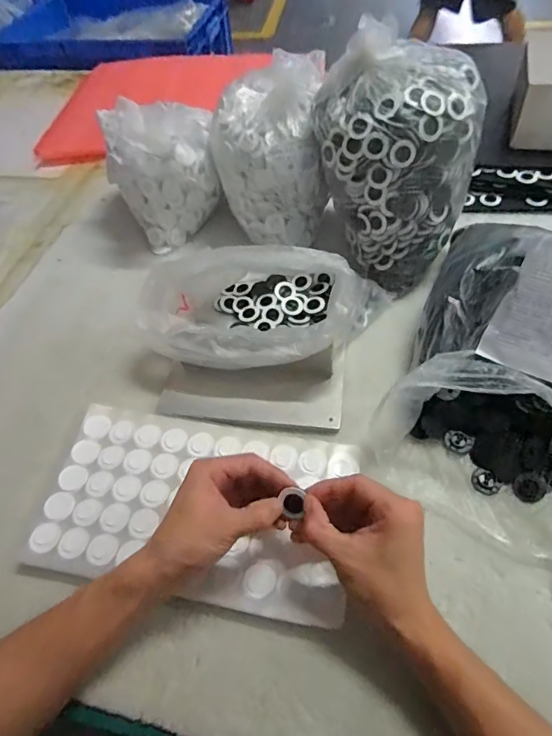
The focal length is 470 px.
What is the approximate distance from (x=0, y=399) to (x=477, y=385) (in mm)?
509

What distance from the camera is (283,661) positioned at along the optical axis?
0.363 m

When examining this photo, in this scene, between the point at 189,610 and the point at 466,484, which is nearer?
the point at 189,610

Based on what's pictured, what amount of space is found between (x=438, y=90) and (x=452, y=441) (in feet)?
1.170

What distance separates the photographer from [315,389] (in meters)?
0.508

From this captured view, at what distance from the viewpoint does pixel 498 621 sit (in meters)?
0.383

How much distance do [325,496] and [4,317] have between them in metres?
0.498

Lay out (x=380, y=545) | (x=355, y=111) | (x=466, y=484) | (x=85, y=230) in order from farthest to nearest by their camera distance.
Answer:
(x=85, y=230) → (x=355, y=111) → (x=466, y=484) → (x=380, y=545)

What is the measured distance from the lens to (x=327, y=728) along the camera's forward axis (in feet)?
1.118

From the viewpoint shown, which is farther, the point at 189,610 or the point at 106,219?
the point at 106,219

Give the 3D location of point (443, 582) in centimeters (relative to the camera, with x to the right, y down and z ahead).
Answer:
(14.3, 18.3, 39.7)

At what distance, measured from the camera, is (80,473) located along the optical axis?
45.7 centimetres

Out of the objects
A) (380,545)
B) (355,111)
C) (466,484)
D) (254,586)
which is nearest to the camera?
(380,545)

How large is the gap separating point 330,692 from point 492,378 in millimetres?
279

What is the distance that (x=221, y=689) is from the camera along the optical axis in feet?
1.180

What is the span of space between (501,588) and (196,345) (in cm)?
35.7

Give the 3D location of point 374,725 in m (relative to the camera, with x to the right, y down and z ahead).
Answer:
(0.071, 0.260, 0.338)

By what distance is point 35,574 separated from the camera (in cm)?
42.3

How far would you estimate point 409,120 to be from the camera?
47.6cm

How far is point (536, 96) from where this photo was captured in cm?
65.2

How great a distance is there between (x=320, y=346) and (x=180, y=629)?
278 millimetres

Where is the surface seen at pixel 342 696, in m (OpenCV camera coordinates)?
(0.050, 0.245, 0.348)

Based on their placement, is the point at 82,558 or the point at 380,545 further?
the point at 82,558
